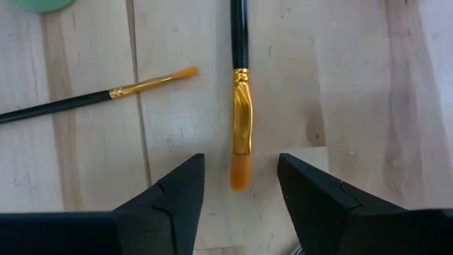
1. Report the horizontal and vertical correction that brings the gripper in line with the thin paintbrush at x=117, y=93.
61 millimeters left, 32 millimeters up
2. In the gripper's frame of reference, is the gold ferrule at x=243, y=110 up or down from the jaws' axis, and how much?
26 millimeters up
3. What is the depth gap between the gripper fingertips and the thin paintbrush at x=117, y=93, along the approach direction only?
9 millimeters
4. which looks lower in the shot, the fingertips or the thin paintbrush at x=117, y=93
the fingertips
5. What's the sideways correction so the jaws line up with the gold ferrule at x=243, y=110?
3 millimeters left
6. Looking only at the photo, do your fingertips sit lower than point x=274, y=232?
no
